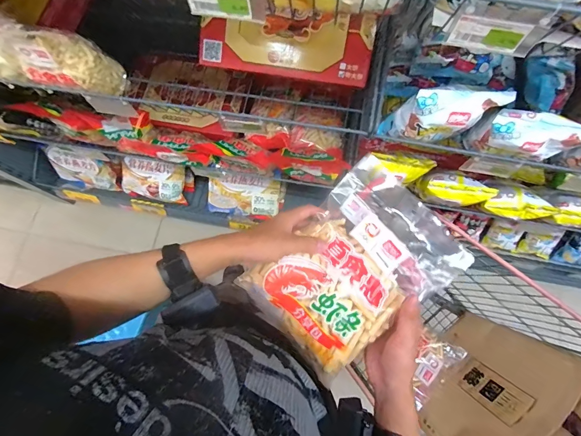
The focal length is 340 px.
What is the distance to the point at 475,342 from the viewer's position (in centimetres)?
91.5

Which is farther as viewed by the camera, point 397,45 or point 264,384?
point 397,45

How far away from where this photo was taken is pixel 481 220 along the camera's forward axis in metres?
1.234

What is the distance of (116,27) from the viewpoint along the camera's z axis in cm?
97.2

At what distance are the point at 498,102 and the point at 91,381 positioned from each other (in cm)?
67.5

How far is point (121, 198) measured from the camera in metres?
1.456

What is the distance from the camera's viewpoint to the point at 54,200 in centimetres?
157.7

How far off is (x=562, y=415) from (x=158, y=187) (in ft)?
4.400

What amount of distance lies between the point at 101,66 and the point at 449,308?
3.639 feet

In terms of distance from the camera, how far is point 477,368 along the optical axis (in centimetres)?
85.5

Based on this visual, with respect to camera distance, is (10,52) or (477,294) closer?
(10,52)

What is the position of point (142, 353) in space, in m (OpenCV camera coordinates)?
(-0.108, 0.099, 0.246)

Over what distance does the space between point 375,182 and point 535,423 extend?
2.069 feet

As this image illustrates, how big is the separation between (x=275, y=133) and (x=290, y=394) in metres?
0.816

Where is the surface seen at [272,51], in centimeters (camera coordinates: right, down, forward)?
(-4.0, -36.5, 73.8)

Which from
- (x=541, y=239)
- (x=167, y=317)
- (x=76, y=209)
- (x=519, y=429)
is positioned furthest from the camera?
(x=76, y=209)

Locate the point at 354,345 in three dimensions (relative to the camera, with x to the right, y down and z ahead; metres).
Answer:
(0.082, 0.163, 0.427)

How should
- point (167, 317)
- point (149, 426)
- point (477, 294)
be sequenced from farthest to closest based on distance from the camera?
point (477, 294), point (167, 317), point (149, 426)

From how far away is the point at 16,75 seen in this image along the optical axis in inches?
29.07

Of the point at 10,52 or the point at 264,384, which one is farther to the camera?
the point at 10,52

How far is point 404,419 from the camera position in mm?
396

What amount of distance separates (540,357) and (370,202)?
2.109 feet

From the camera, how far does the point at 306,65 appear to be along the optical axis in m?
0.749
